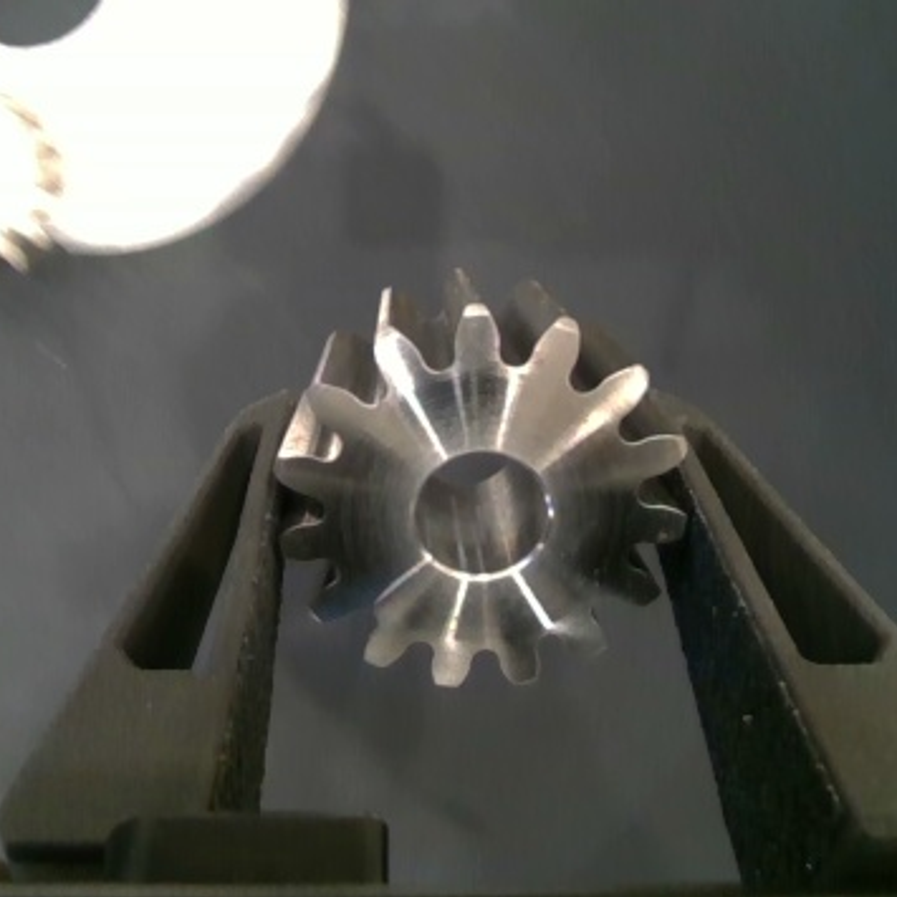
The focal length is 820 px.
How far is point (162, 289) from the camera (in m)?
0.23
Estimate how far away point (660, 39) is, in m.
0.21
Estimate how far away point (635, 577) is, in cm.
10.3
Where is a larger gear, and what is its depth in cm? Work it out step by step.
Position in the image: (536, 516)
Endpoints: (296, 417), (638, 562)
Span in the image = sqrt((638 - 296)^2 + (562 - 417)^2) = 371 px
Real span: about 4.7 cm
Distance from the camera = focal length * real span / span in the image = 820 * 4.7 / 371 = 10.4 cm
